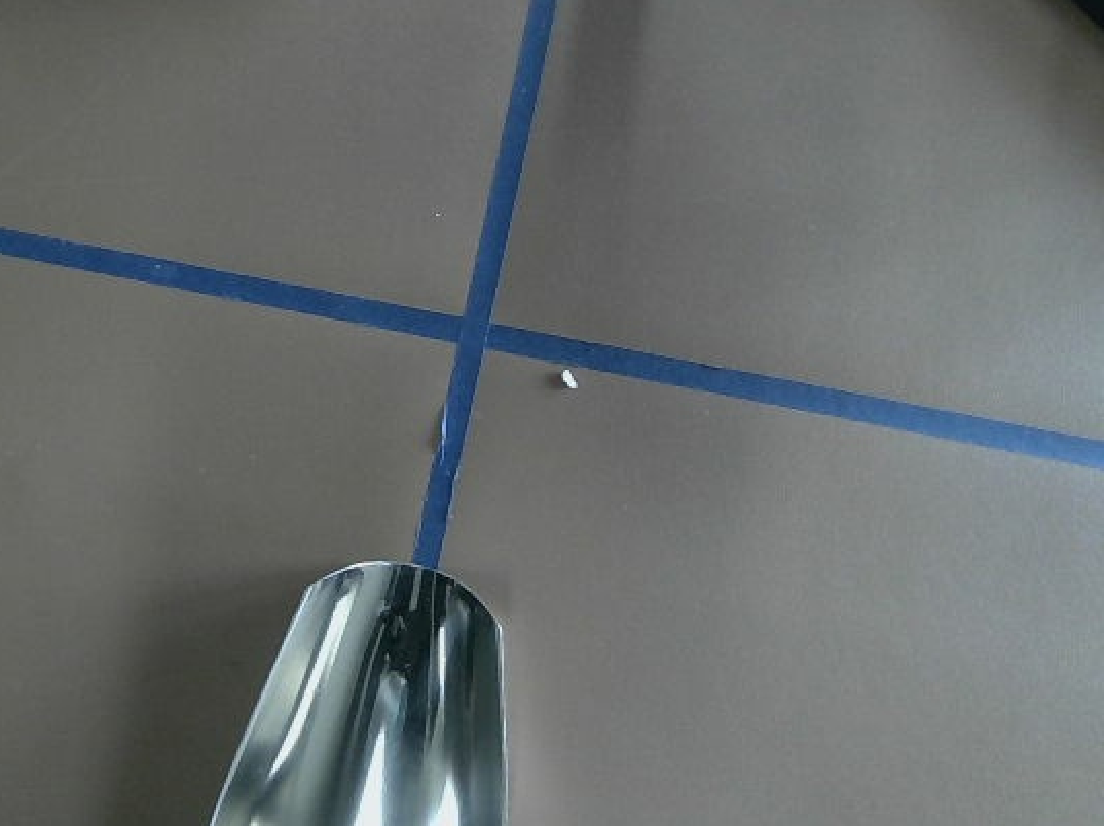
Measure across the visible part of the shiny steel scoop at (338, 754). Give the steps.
True size ≈ 9.1 cm
Edge pixels: (237, 754), (504, 754)
Apparent size = 504 - 237 = 267 px
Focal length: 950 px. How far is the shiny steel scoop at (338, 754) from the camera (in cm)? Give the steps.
Depth = focal length · true size / apparent size = 950 · 9.1 / 267 = 32.4 cm
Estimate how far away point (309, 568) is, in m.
0.354
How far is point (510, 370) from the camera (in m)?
0.355
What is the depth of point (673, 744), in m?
0.345
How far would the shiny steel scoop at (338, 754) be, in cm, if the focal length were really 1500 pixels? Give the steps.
Depth = focal length · true size / apparent size = 1500 · 9.1 / 267 = 51.1 cm
